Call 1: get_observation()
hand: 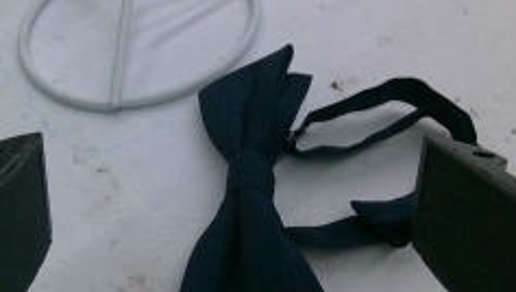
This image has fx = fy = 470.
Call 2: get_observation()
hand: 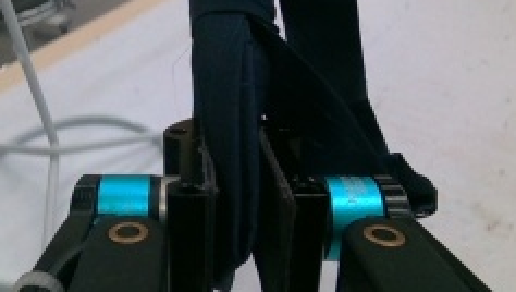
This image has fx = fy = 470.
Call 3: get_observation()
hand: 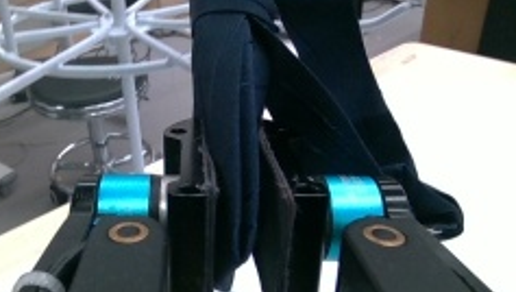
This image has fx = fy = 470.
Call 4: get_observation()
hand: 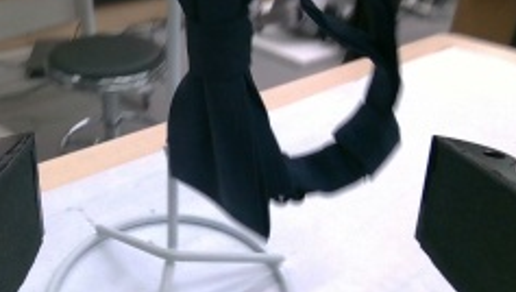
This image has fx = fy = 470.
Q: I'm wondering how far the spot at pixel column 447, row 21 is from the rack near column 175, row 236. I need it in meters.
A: That's roughly 3.283 m.
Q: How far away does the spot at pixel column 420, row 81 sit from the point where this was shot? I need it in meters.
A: 0.551 m.
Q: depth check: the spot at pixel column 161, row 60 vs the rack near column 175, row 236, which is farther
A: Looks like the spot at pixel column 161, row 60.
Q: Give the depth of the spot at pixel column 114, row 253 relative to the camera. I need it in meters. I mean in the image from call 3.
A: It's 0.062 m away.
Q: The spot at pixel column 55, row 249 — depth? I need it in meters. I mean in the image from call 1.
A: Roughly 0.180 m from the viewpoint.
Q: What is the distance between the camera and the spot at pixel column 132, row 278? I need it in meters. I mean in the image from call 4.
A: That's 0.272 m.
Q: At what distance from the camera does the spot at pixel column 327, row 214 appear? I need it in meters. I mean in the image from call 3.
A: Around 0.078 m.
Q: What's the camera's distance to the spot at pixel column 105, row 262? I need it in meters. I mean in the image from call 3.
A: About 0.060 m.
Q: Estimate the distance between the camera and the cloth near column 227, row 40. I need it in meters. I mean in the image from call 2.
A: 0.081 m.
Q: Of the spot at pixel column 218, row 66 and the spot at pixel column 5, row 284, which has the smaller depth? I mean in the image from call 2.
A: The spot at pixel column 218, row 66 is in front.
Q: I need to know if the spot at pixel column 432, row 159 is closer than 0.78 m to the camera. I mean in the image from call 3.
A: yes
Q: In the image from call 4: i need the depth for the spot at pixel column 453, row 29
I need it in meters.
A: 2.275 m.
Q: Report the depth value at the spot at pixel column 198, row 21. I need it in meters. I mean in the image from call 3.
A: Roughly 0.085 m from the viewpoint.
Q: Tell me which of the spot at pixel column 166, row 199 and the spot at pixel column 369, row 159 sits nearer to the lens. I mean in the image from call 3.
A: Closer: the spot at pixel column 166, row 199
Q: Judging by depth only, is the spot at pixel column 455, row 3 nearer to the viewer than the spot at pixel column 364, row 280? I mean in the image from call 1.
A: no
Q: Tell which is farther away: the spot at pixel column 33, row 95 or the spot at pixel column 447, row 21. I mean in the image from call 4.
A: That's the spot at pixel column 447, row 21.
